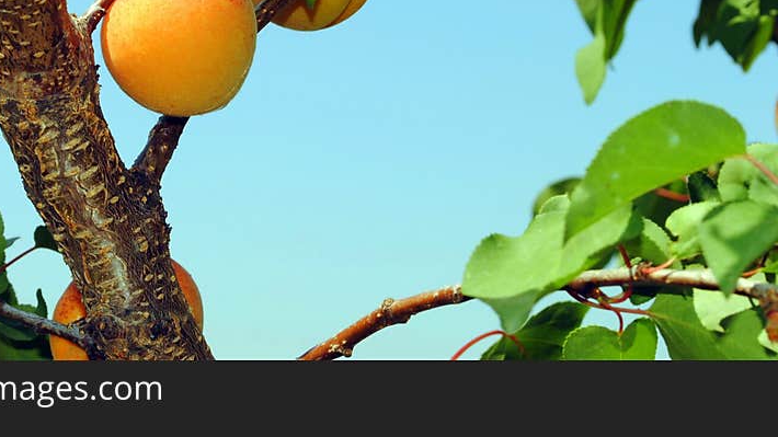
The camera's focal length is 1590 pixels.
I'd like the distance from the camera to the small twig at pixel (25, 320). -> approximately 59.8 centimetres
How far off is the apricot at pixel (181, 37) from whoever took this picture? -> approximately 54.4 centimetres
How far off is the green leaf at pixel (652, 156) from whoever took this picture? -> approximately 42.4 centimetres
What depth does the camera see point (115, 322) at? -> approximately 57.2 centimetres
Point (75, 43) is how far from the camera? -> approximately 53.9 centimetres
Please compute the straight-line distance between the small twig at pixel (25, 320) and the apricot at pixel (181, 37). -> approximately 13.4 centimetres
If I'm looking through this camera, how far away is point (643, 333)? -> approximately 51.6 centimetres
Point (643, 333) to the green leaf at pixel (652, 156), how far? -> approximately 11.3 centimetres
